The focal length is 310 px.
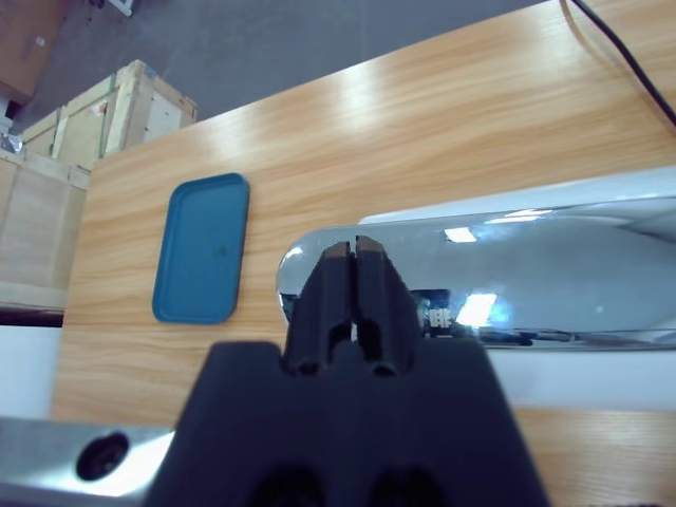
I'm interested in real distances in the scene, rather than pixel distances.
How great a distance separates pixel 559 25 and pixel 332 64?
1382 mm

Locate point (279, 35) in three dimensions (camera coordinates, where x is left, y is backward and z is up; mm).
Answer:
(364, -1686, 1260)

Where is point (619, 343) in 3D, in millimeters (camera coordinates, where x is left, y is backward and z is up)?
(-89, -101, -25)

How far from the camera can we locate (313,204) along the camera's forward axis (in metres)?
0.423

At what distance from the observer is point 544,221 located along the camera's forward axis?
11.5 cm

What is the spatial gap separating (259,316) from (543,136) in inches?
15.44

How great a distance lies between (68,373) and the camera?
56.4 cm

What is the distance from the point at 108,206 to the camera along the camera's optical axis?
61.4 cm

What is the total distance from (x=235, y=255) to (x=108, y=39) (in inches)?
133.83

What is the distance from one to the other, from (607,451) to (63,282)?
3.646ft

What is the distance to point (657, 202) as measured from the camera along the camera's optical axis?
0.104 m

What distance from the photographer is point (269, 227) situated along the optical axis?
0.444m

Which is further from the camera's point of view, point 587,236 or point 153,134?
point 153,134

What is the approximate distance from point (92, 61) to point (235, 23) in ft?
5.583

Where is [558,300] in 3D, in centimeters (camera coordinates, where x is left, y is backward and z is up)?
(-7.2, -10.7, -1.1)

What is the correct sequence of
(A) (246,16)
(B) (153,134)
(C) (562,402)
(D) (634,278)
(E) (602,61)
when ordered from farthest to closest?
(A) (246,16) → (B) (153,134) → (E) (602,61) → (C) (562,402) → (D) (634,278)

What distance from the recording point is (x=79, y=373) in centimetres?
54.9

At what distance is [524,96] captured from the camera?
13.45 inches

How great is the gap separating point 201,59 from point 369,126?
2.096 meters

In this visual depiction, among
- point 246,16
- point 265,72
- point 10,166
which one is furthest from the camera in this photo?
point 246,16

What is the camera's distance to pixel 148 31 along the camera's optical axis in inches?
90.25

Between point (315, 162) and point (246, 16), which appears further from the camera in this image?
point (246, 16)

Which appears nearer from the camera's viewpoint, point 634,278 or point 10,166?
point 634,278
